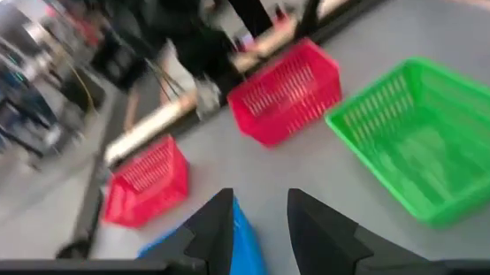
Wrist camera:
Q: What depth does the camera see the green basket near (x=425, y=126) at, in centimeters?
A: 30.5 centimeters, roughly.
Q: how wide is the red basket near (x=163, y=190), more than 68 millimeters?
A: yes
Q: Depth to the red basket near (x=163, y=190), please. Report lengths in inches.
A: I'd say 17.4 inches.
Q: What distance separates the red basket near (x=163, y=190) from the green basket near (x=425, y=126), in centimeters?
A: Roughly 35.6 centimeters in a straight line.
